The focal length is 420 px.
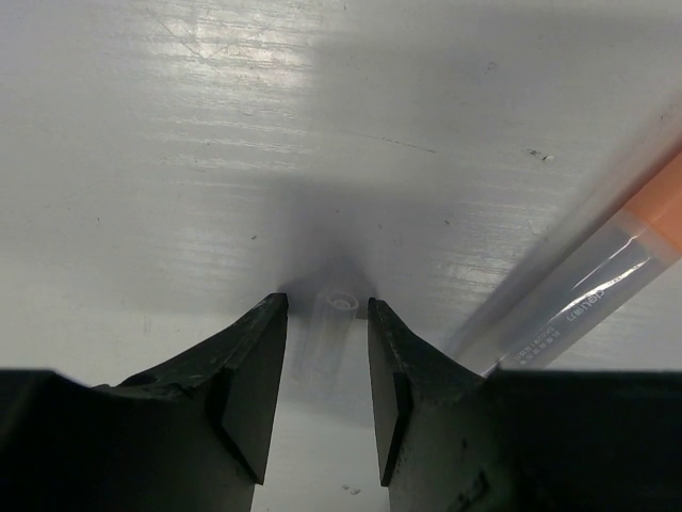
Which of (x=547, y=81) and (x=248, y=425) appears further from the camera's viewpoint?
(x=547, y=81)

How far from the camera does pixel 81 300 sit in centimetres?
15.3

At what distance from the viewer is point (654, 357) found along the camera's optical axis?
0.508 ft

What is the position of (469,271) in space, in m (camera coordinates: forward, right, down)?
(0.144, 0.044, 0.004)

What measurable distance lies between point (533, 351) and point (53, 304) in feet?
0.577

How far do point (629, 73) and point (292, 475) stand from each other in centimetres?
19.3

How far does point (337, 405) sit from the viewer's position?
0.552 feet

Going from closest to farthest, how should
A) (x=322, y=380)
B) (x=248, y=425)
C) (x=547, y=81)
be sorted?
(x=248, y=425)
(x=547, y=81)
(x=322, y=380)

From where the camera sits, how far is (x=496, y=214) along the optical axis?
0.135 m

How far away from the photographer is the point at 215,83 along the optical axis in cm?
12.2

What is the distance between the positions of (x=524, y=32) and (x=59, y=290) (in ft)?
0.574

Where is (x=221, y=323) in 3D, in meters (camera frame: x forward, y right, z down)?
(0.155, -0.044, 0.024)

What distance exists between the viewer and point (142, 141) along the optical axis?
0.425 feet

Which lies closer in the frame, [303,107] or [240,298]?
[303,107]

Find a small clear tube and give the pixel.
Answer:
[330, 342]

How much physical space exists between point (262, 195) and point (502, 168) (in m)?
0.076

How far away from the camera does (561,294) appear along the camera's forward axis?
139 mm

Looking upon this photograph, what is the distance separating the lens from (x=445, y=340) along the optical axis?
15.5cm
